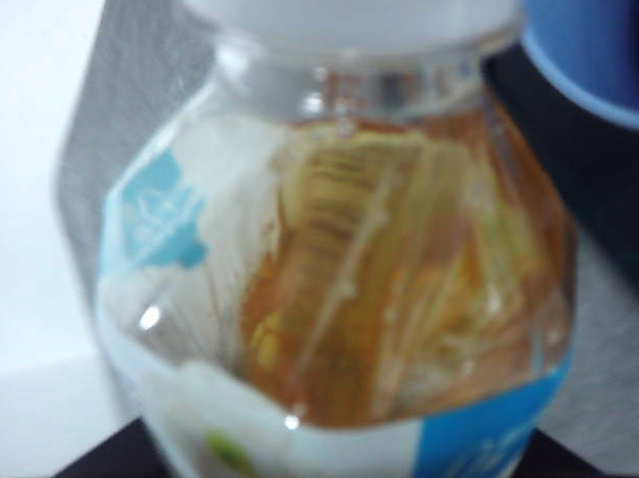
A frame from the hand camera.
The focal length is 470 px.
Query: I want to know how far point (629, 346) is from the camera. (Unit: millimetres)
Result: 207 millimeters
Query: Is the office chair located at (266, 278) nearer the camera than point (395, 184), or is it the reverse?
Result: not found
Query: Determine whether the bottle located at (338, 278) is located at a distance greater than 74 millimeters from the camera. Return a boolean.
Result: true
